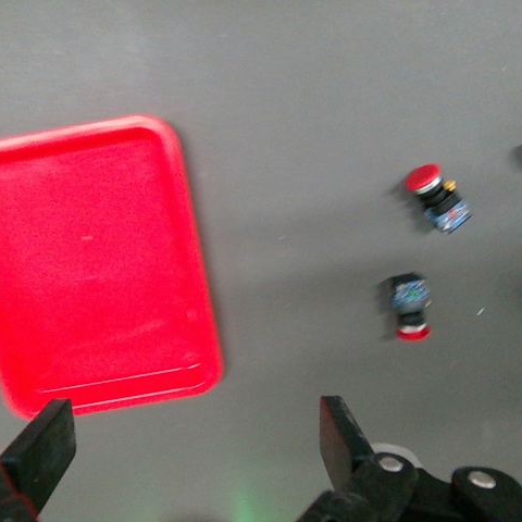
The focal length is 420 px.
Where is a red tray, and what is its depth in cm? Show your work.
Pixel: (65, 225)
Opposite edges: (45, 132), (97, 410)
Span in the image = √((97 - 45)² + (410 - 132)²) = 283 px
True span ≈ 33.3 cm
Depth = focal length × true span / span in the image = 420 × 33.3 / 283 = 49.4 cm
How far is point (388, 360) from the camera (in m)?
0.550
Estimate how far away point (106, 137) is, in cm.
44.1
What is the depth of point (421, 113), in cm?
45.7
